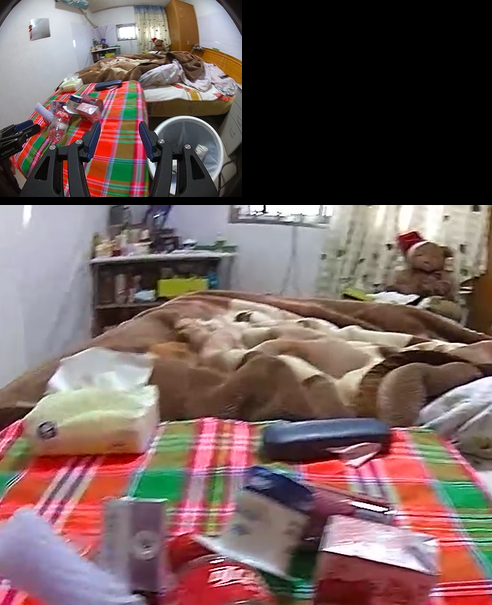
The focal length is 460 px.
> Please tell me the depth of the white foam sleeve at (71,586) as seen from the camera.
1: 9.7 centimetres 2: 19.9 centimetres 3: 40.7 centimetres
2: 19.9 centimetres
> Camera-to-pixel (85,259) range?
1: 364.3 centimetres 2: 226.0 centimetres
2: 226.0 centimetres
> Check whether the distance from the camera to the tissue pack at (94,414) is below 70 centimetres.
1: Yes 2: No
1: Yes
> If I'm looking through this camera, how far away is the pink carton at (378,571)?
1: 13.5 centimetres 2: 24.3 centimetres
2: 24.3 centimetres
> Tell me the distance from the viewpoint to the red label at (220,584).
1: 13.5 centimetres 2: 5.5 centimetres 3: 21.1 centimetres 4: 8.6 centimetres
3: 21.1 centimetres
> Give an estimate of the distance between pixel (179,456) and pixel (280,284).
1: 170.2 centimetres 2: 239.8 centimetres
2: 239.8 centimetres
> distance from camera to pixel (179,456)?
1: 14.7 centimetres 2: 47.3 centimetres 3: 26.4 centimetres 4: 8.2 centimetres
2: 47.3 centimetres
